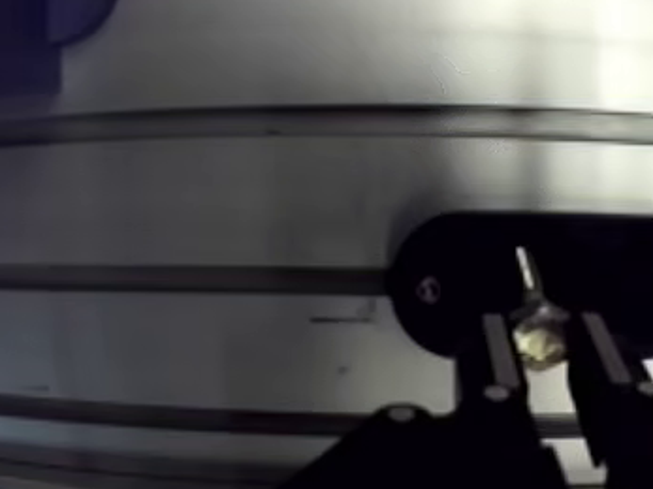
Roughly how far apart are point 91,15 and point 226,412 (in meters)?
0.139

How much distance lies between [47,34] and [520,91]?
0.147m

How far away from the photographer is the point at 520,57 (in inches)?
8.06

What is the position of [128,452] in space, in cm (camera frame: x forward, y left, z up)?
(25.0, 7.3, -7.5)

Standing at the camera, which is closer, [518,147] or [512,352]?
[512,352]

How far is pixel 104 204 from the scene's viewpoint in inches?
9.03

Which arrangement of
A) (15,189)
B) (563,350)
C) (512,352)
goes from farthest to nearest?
(15,189) > (563,350) > (512,352)

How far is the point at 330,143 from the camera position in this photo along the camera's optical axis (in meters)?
0.217

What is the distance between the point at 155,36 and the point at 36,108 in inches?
1.88

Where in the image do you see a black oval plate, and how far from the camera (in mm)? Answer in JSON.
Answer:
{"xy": [648, 275], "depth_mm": 203}

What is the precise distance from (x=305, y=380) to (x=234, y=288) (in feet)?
0.125

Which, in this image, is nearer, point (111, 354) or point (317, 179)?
point (317, 179)

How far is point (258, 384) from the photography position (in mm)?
236

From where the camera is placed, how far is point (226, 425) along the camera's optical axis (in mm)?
245

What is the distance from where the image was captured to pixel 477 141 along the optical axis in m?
0.212

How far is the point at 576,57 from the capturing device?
0.202m

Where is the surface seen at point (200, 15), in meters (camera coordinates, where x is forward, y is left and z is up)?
(0.213, 0.040, 0.070)

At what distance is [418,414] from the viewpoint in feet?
0.421
